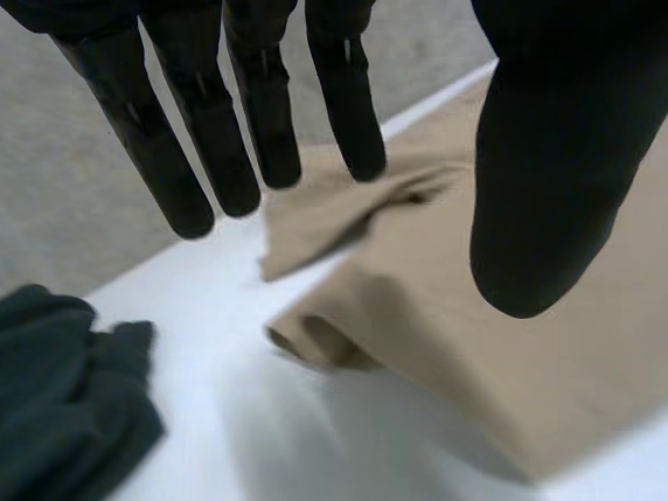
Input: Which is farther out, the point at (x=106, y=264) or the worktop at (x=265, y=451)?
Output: the point at (x=106, y=264)
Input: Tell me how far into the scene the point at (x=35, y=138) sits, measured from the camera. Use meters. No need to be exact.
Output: 0.56 m
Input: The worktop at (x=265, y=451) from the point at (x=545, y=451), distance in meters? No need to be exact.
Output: 0.13 m
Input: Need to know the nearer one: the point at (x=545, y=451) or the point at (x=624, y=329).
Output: the point at (x=545, y=451)
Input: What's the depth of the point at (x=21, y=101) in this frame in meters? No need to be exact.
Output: 0.55 m
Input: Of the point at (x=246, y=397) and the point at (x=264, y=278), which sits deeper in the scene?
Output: the point at (x=264, y=278)
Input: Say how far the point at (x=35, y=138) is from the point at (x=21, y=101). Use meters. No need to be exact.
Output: 0.04 m
